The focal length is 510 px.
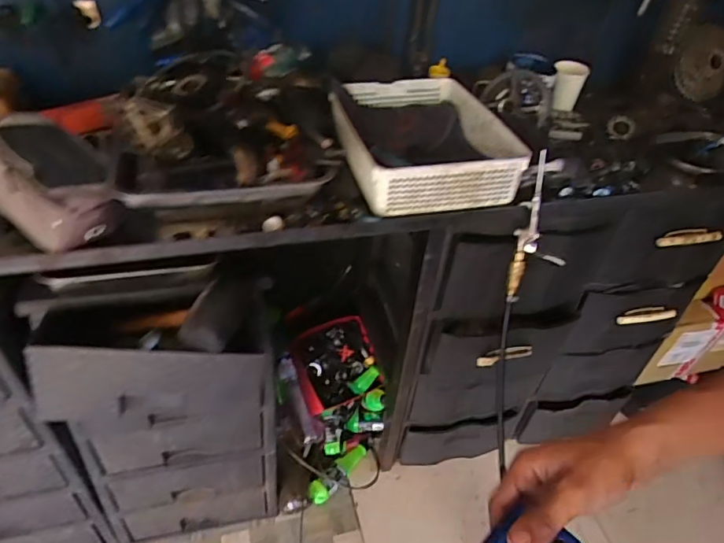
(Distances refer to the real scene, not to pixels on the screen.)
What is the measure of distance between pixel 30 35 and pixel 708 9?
4.170 feet

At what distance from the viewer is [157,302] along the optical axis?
77.6 centimetres

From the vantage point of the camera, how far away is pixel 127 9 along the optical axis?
821 mm

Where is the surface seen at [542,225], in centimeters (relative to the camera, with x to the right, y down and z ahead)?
(30.5, -7.8, 85.9)

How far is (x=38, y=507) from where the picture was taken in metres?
1.00

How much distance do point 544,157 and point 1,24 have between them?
87.3 centimetres

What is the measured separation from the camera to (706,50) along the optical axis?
1102 mm

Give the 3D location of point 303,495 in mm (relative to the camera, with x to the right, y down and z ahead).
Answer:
(-145, 554, 1257)

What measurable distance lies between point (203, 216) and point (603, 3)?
2.954ft

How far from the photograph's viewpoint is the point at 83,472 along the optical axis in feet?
3.20

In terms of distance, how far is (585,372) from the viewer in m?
1.26

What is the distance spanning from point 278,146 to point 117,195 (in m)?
0.27

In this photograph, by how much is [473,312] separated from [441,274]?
0.13 m

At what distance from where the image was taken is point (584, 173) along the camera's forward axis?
81.6 cm

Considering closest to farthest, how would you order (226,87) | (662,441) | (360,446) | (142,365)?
1. (662,441)
2. (142,365)
3. (226,87)
4. (360,446)

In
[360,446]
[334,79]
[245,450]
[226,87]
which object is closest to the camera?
[226,87]

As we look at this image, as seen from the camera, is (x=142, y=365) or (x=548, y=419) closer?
(x=142, y=365)

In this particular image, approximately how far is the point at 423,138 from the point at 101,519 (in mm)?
1035

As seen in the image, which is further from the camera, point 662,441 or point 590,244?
point 590,244

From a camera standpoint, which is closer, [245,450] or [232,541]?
[245,450]

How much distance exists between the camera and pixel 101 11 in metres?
0.84

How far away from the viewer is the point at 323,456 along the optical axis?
1.35 m

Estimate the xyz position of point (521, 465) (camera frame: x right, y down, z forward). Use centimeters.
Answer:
(13.4, 16.3, 42.6)
